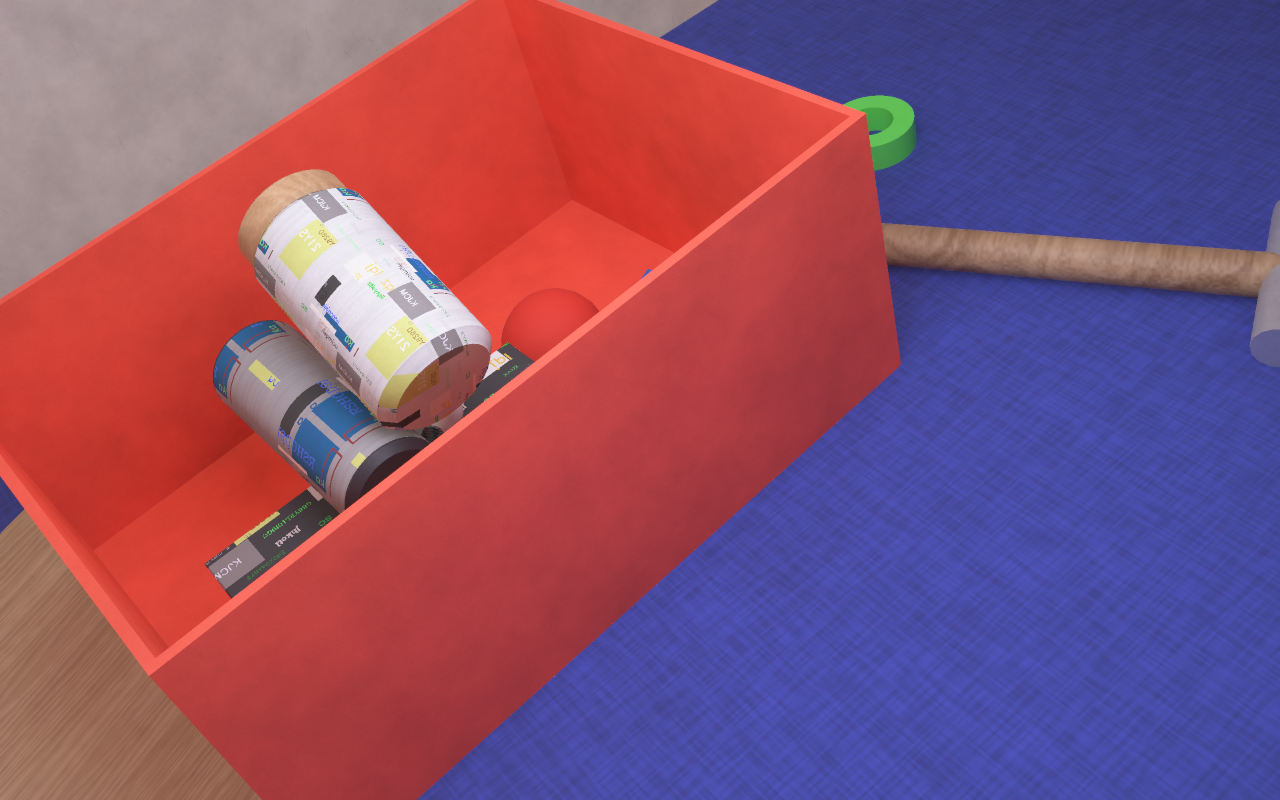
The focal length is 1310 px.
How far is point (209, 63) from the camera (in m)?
1.21
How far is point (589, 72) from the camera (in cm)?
79.0
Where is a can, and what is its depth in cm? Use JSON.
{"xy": [308, 413], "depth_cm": 62.8}
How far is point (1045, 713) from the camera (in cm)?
57.3
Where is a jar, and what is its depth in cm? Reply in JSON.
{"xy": [364, 300], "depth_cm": 58.8}
